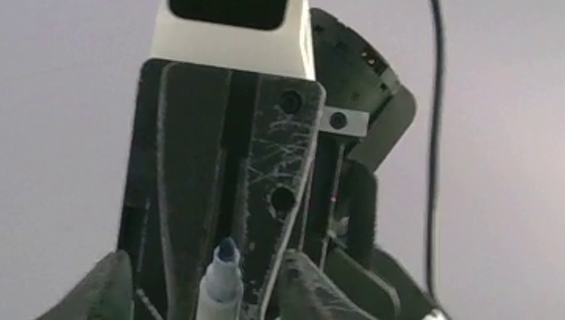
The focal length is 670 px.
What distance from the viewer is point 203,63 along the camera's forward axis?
9.11 inches

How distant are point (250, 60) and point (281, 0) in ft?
0.075

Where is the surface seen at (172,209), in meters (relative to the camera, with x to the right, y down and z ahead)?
(-0.032, 0.015, 0.192)

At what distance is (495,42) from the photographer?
760 millimetres

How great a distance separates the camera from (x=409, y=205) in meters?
0.749

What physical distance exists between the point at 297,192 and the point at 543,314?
657mm

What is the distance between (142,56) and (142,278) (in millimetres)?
573

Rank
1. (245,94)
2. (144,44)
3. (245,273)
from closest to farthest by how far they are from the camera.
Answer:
1. (245,273)
2. (245,94)
3. (144,44)

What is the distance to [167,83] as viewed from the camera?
20.8 cm

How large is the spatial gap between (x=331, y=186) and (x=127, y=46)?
0.559 m

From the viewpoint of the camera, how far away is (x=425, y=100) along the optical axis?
0.751 meters

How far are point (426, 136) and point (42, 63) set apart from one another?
17.08 inches

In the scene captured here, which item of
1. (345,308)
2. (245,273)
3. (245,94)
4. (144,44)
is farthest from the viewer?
(144,44)

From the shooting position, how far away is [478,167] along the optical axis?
761mm

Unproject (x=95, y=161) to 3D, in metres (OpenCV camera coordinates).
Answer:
(-0.213, 0.002, 0.746)

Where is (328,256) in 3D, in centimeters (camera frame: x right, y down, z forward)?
(1.9, 4.3, 29.8)

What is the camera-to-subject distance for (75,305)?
10.7cm

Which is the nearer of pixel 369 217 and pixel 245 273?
pixel 245 273

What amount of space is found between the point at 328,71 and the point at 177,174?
0.123 metres

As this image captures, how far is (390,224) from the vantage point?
0.747m

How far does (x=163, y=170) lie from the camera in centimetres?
19.8

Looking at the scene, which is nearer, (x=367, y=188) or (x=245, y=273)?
(x=245, y=273)
